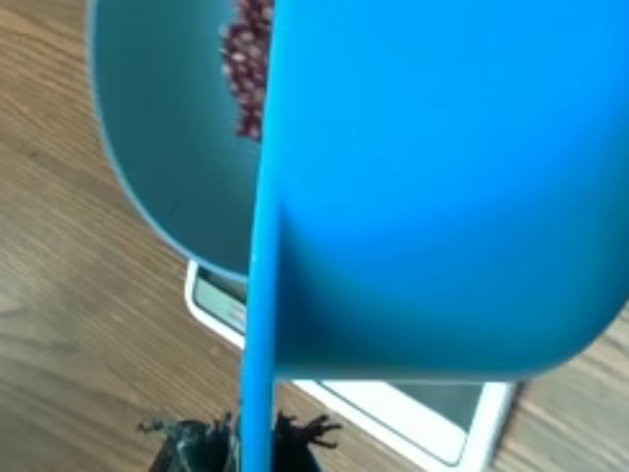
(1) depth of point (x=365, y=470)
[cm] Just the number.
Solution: 35.1
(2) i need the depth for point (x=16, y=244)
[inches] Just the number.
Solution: 18.9
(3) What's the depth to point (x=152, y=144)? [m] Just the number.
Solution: 0.294
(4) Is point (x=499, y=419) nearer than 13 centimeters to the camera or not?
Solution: no
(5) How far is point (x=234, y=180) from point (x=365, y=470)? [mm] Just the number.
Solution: 134
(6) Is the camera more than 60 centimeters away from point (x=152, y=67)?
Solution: no
